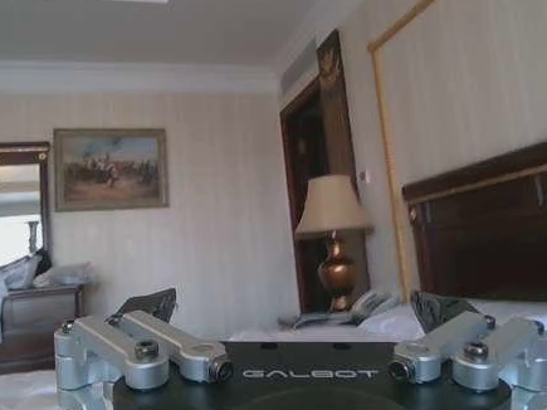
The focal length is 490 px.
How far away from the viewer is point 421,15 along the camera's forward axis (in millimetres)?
2209

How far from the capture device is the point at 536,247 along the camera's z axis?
1.634 meters

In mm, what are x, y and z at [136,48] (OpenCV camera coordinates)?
(-991, -1134, 3508)

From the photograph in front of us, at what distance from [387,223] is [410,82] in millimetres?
735

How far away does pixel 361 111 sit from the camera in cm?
280.1

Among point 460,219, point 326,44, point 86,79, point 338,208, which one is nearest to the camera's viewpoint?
point 460,219

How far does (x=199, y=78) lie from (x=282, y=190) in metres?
1.129

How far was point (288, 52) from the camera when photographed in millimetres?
3739

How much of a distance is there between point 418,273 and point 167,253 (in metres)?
2.018

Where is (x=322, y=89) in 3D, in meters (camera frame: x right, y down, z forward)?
(0.322, -0.758, 3.220)

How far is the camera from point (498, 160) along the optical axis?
1753 millimetres

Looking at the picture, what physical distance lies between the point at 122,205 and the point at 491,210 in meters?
2.649

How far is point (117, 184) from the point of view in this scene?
3.652 metres

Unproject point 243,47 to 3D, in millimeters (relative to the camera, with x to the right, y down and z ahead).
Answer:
(-228, -1195, 3682)

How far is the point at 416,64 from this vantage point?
2.270m

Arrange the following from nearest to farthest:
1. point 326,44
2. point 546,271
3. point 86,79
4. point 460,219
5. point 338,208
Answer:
point 546,271 < point 460,219 < point 338,208 < point 326,44 < point 86,79

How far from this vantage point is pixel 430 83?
86.00 inches

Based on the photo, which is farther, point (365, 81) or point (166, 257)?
point (166, 257)

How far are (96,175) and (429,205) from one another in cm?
247.4

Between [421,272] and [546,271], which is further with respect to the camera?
[421,272]

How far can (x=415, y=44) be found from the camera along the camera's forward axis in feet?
7.455

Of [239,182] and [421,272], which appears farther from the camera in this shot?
[239,182]

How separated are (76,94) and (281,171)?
1.692m
